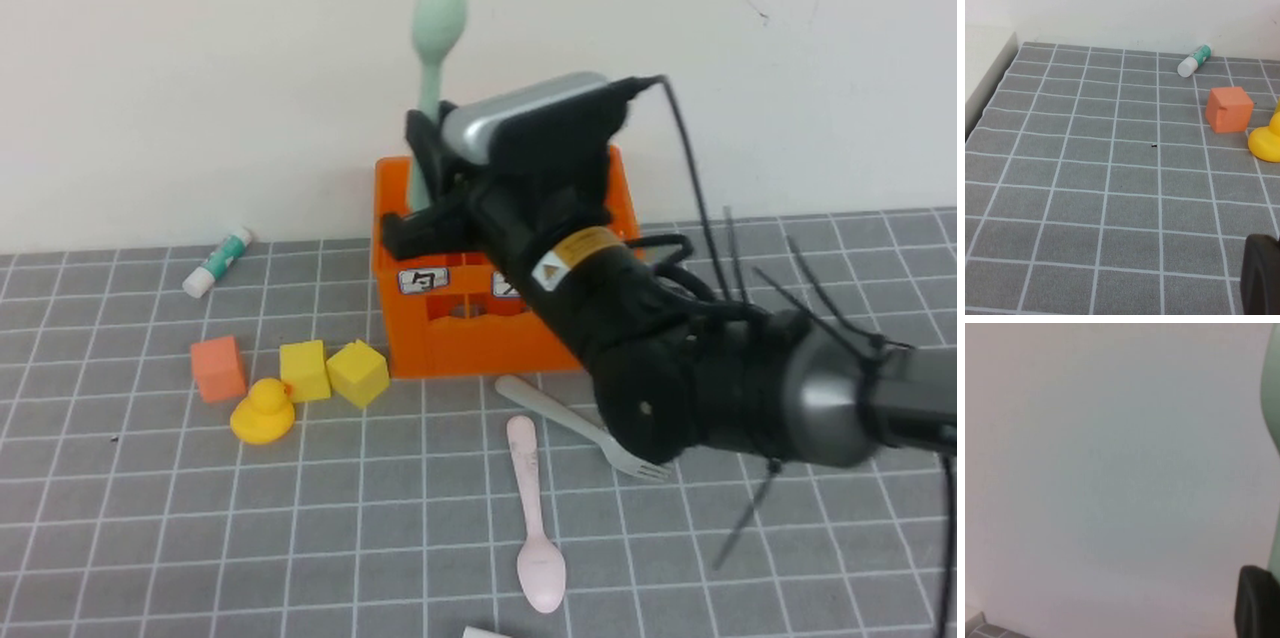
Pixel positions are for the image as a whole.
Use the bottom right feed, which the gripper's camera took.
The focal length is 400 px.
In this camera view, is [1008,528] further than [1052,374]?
Yes

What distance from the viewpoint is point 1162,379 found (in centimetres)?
32.1

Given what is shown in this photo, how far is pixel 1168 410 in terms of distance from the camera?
0.33m

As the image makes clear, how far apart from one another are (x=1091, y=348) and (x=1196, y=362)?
10.0cm

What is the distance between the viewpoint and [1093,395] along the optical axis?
1.193 feet

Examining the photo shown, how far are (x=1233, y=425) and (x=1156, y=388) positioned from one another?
0.230ft

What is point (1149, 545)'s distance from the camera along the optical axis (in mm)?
377

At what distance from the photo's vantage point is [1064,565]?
0.46 meters

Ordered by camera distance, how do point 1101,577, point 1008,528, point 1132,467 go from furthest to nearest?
1. point 1008,528
2. point 1101,577
3. point 1132,467

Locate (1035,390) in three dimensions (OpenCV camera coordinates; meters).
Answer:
(-0.086, -0.089, 0.401)

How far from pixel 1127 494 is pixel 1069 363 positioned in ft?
0.43

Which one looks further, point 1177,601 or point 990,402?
point 990,402

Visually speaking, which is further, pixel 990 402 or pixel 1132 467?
pixel 990 402

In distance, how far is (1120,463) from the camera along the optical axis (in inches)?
14.51

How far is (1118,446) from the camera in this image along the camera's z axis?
0.36 metres

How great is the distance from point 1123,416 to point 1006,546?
0.841 ft

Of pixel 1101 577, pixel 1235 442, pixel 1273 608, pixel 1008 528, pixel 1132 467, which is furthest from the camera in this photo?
pixel 1008 528

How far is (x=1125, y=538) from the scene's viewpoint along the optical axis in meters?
0.39

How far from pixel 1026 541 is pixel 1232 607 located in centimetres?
25.4

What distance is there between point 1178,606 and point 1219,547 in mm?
83

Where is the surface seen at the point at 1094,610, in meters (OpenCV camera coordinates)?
(-0.032, 0.148, 0.451)

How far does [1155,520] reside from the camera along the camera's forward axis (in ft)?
1.20

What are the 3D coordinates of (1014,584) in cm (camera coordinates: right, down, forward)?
(-14.0, 13.5, 52.2)
